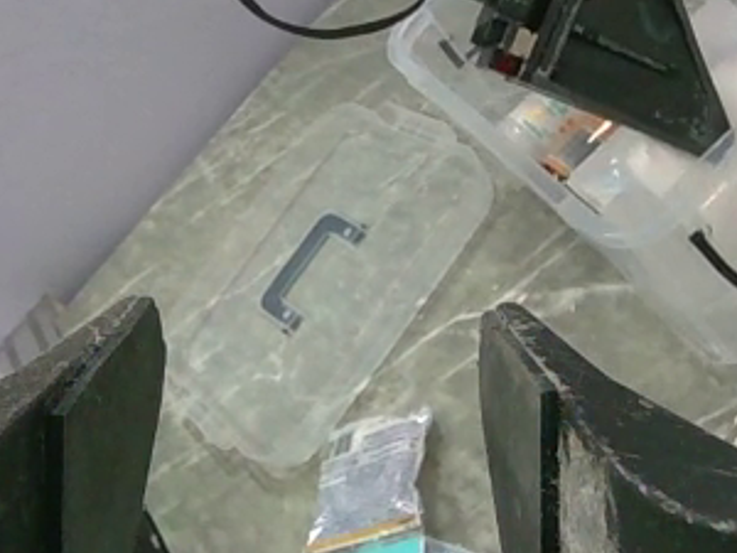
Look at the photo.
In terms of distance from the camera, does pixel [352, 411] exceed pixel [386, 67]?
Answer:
No
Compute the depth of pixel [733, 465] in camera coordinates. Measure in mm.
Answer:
84 mm
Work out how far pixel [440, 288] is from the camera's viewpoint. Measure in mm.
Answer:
560 mm
